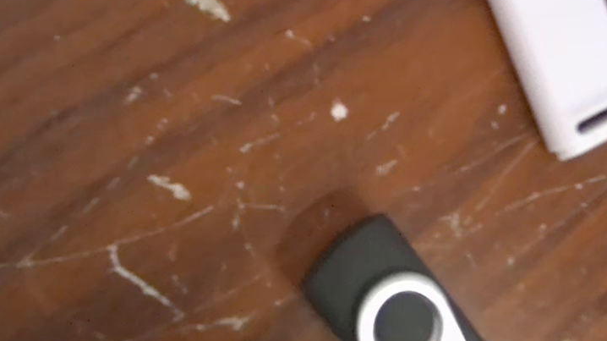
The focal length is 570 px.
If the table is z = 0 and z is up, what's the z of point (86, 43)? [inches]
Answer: 0.0
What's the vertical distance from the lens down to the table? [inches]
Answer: 4.0
